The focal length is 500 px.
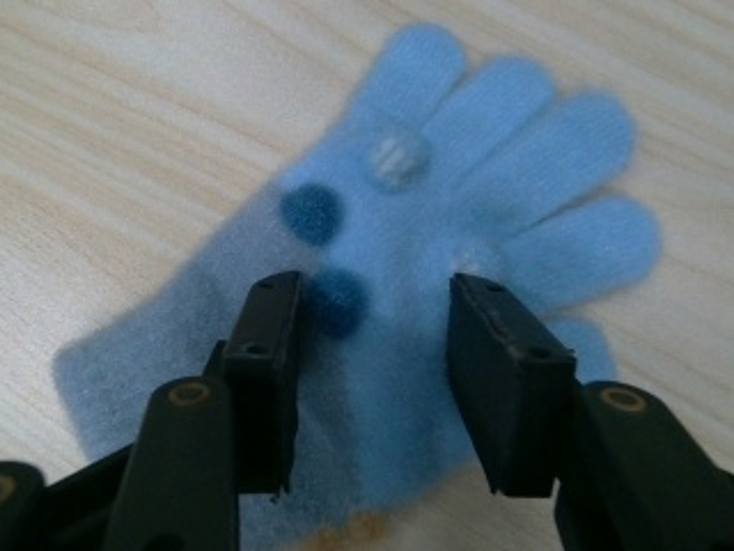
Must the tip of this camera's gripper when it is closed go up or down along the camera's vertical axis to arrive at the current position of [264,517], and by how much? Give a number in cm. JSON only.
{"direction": "down", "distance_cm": 3.6}

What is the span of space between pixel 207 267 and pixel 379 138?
48mm

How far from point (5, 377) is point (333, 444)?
0.08 meters

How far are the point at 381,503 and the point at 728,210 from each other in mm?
100

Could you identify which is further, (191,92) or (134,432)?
(191,92)

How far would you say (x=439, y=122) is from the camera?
11.2 cm

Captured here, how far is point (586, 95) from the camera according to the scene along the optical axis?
0.12m

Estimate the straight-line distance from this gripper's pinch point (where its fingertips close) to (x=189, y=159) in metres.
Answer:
0.05

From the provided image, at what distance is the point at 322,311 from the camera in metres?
0.10

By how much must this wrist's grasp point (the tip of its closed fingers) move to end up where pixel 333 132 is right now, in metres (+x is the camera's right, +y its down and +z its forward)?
(-0.007, -0.041, 0.001)

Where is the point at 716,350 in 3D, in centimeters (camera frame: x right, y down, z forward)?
(7.6, 1.6, 11.4)

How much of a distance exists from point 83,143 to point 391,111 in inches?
2.88

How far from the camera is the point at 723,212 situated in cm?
11.8

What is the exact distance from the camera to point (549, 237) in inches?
4.44

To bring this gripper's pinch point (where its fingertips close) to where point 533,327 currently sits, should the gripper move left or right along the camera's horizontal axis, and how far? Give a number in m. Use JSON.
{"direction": "right", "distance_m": 0.025}

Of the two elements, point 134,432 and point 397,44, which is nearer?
point 134,432

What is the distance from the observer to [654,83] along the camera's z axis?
12.0 cm

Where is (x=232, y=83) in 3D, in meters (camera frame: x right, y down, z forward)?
(-0.032, -0.046, 0.116)

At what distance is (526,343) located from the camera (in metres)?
0.07

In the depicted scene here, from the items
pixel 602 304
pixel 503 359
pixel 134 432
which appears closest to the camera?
pixel 503 359

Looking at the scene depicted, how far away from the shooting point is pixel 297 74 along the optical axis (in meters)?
0.12

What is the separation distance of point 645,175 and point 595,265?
2.5cm

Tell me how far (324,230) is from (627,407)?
0.07m

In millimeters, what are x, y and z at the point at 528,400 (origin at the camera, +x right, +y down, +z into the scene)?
(21, 17, 69)

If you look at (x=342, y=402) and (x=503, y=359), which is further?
(x=342, y=402)

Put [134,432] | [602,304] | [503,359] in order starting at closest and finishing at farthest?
[503,359] → [134,432] → [602,304]

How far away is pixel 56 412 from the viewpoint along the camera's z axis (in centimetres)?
10.7
